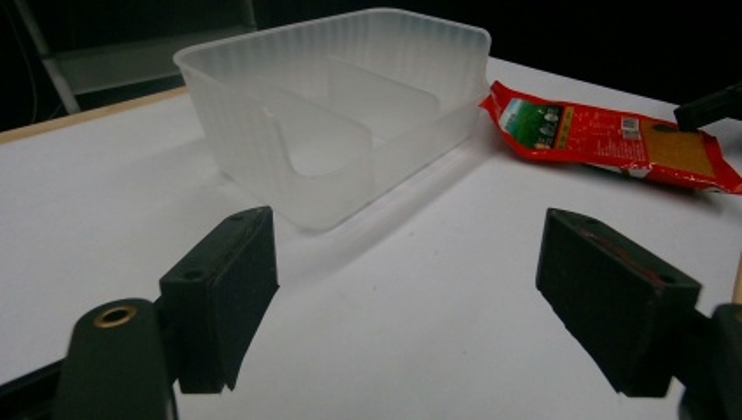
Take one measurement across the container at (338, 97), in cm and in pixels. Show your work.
Physical size ≈ 24.3 cm
Edge pixels: (211, 148), (486, 87)
Apparent size = √((486 − 211)² + (148 − 87)²) = 282 px
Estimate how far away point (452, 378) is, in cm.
18.5
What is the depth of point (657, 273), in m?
0.068
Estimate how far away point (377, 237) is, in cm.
26.1
